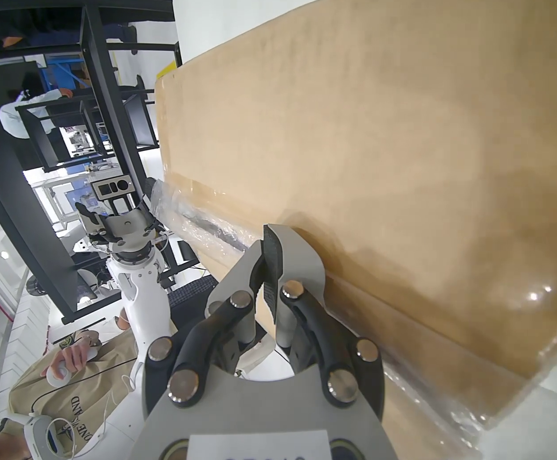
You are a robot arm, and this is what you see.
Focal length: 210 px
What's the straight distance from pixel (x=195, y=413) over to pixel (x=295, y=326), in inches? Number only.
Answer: 1.6
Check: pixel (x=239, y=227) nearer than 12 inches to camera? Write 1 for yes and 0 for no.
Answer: 1
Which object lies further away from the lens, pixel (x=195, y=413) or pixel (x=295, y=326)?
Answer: pixel (x=295, y=326)
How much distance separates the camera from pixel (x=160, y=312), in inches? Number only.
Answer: 17.7
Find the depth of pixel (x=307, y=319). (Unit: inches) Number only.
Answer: 2.8
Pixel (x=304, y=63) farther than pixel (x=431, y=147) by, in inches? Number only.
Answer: 0.9
